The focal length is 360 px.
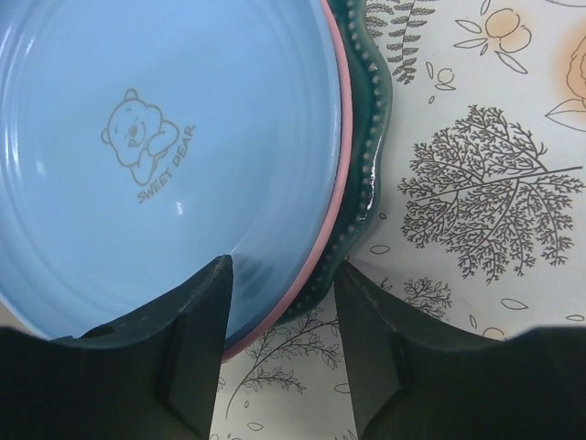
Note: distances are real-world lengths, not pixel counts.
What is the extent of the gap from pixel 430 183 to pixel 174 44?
12.8cm

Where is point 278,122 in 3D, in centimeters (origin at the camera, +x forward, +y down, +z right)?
(14.0, -3.9, -0.3)

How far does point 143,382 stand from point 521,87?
0.482 feet

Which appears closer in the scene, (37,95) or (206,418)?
(206,418)

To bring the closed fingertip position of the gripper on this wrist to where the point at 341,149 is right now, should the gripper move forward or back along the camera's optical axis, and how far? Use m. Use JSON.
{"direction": "back", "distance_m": 0.033}

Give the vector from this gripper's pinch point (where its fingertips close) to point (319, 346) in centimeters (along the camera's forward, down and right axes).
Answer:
(1.4, 3.8, 1.7)

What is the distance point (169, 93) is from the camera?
6.52 inches

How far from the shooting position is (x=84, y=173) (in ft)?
0.604

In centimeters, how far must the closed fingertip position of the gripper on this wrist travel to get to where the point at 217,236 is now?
3.2

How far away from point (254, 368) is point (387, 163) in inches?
4.63

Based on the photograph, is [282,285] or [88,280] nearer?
[282,285]

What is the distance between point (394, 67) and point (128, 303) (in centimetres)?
16.0

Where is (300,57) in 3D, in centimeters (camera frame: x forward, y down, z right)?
(12.9, -6.0, 0.5)

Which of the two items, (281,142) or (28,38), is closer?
(281,142)

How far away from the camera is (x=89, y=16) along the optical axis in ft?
0.584

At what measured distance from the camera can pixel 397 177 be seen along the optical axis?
146 millimetres

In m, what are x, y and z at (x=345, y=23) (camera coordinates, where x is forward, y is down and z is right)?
(0.130, -0.073, 0.022)

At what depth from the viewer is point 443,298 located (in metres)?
0.139

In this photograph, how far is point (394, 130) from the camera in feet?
0.482

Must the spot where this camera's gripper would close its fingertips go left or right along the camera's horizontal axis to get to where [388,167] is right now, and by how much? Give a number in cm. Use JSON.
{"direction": "right", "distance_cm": 4.4}

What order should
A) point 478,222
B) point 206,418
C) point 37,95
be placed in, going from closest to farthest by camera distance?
point 206,418, point 478,222, point 37,95

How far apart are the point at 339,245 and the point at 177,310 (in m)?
0.066

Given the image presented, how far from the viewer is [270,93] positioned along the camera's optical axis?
0.141 metres

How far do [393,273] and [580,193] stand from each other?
6.9 centimetres

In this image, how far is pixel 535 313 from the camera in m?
0.125

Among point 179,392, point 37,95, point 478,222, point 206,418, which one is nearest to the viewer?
point 179,392

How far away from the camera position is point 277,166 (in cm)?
14.1
